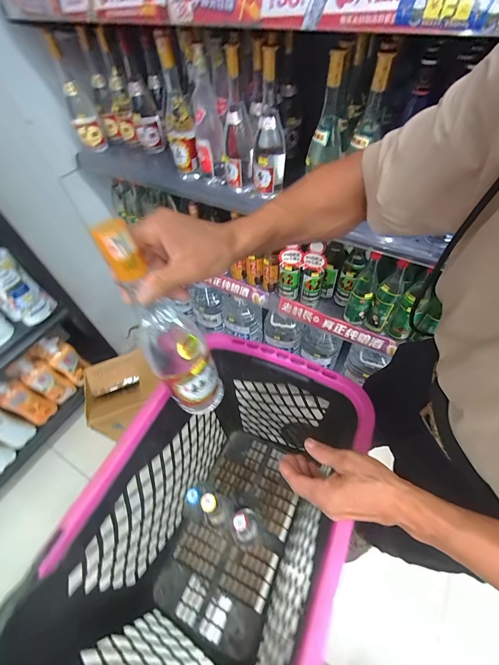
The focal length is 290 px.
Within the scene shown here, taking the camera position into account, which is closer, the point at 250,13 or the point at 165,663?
the point at 250,13

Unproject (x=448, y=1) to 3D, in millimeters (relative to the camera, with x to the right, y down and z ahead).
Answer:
(244, -404, 346)

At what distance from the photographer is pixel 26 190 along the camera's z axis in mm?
1109

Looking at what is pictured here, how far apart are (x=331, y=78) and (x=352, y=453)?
60.5 cm

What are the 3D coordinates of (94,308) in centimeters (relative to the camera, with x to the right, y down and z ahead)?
(-75.6, -11.9, 141.8)

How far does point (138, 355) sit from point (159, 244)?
99.4 cm

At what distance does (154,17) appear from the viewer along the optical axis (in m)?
0.533

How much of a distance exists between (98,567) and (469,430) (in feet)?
1.982

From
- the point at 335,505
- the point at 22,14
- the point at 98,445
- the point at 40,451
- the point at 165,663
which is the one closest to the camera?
the point at 335,505

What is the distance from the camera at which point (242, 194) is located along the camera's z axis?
2.413ft

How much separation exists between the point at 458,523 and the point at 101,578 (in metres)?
0.573

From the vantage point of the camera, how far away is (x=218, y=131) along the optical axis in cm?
70.1

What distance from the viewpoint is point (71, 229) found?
4.265 ft

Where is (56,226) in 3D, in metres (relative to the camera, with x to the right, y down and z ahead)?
(-0.833, -0.461, 1.260)

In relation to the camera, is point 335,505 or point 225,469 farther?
point 225,469

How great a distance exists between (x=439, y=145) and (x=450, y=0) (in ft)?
0.924

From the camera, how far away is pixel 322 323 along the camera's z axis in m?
0.910

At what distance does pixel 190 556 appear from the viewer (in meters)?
0.754

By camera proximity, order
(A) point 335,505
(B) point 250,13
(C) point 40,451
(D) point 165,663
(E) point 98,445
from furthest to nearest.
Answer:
(E) point 98,445 → (C) point 40,451 → (D) point 165,663 → (B) point 250,13 → (A) point 335,505

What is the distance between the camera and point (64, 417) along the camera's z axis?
1207 mm

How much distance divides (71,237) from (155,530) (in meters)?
1.273

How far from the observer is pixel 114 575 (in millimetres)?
543

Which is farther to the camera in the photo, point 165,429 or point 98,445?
point 98,445
